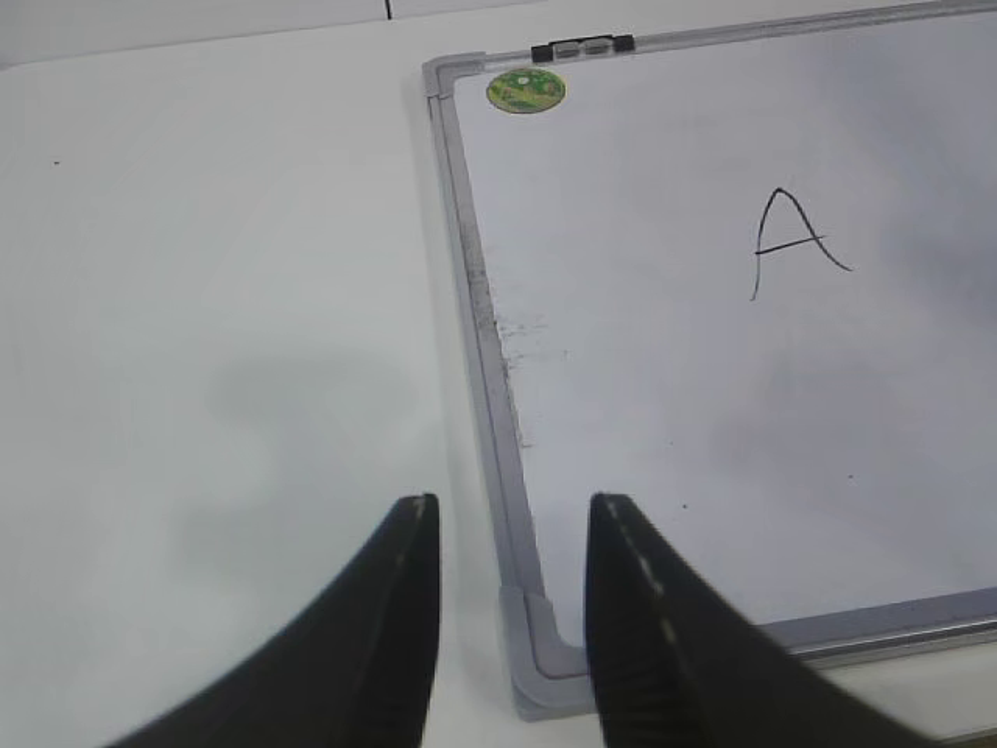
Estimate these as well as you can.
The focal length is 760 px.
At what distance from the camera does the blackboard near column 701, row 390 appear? ~37.5 cm.
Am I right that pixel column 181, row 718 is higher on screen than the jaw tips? No.
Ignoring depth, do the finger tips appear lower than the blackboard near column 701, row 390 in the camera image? Yes.
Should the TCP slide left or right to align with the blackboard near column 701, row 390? Right.
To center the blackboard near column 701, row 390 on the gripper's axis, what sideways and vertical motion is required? 9.5 cm to the right, then 8.1 cm down.
